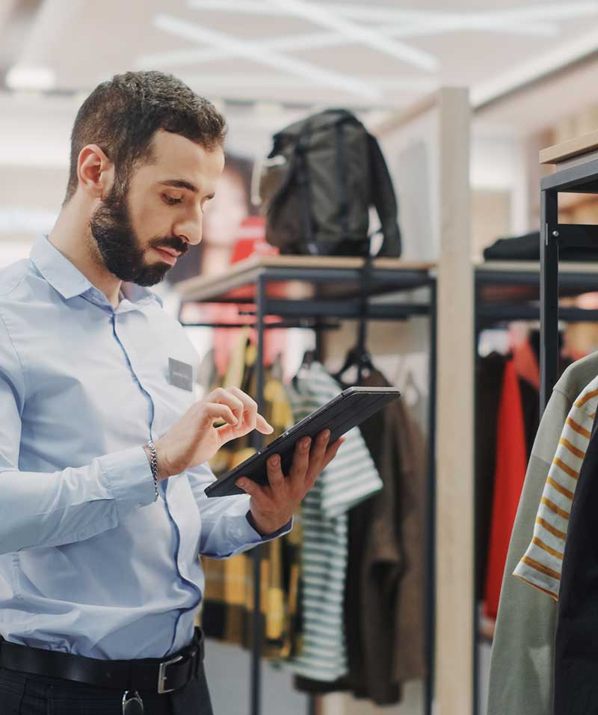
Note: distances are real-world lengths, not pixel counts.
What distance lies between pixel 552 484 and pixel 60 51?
18.3 feet

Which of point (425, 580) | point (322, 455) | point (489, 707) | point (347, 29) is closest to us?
point (489, 707)

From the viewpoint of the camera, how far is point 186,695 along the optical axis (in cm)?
149

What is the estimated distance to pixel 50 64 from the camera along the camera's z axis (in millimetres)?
6273

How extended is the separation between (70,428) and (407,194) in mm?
2028

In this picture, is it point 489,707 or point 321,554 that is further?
point 321,554

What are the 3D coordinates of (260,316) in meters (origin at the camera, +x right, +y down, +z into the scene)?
(-0.11, -0.11, 2.70)

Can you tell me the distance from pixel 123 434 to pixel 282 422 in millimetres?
1550

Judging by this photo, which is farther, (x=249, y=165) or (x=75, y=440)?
(x=249, y=165)

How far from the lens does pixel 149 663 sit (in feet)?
4.68

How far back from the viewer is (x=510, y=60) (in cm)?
633

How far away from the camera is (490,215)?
305 inches

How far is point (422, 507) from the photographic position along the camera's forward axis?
2.95 m

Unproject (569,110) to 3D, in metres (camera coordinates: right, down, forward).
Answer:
(2.00, -1.82, 7.14)

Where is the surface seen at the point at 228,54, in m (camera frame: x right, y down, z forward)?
(-0.44, -1.90, 6.07)

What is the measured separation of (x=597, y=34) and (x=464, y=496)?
13.4ft

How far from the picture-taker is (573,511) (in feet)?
3.50

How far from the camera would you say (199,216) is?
1471 mm

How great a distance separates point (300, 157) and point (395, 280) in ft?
1.59

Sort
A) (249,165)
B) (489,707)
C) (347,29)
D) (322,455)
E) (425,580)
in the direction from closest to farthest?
1. (489,707)
2. (322,455)
3. (425,580)
4. (347,29)
5. (249,165)

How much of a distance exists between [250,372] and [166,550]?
69.0 inches

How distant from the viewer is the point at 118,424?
144 centimetres
